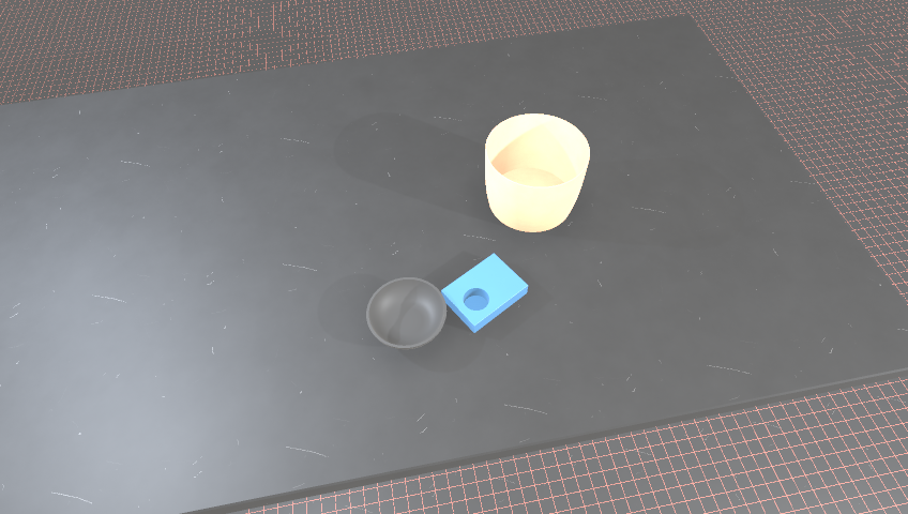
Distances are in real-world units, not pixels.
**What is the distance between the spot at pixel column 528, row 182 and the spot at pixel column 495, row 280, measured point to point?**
180 mm

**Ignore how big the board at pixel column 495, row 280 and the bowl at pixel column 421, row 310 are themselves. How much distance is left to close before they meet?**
7 mm

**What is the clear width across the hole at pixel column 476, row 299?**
31 mm

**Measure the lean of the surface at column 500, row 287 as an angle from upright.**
90°

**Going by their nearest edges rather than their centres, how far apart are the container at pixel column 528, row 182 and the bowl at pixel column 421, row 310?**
139 mm

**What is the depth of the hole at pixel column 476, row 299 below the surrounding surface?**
18 mm

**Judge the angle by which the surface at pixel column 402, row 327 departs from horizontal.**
0°

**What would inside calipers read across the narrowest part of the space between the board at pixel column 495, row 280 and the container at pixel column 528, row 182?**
55 mm

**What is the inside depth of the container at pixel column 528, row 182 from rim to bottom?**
92 mm

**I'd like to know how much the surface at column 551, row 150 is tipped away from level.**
86°

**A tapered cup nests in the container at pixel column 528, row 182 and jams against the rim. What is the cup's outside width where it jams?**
125 mm

